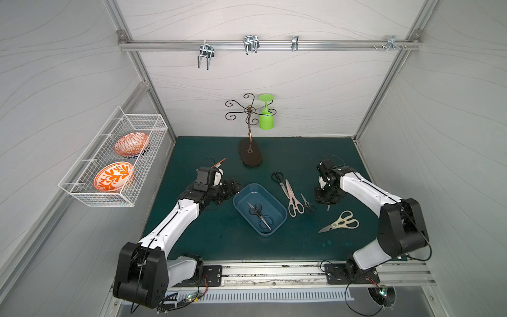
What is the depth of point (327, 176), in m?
0.69
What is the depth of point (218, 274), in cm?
75.1
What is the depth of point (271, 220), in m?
0.89
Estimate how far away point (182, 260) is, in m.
0.61
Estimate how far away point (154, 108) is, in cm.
105.1
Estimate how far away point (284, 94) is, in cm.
104.0
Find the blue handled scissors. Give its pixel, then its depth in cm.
(266, 223), 87.1 cm
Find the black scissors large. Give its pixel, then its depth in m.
(262, 219), 0.883 m
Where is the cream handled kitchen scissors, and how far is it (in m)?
(326, 229), 0.881 m
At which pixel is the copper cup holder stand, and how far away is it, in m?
(250, 151), 1.147 m
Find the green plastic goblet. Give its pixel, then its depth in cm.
(266, 118), 100.7 cm
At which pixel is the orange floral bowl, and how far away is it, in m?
(113, 177), 0.645 m
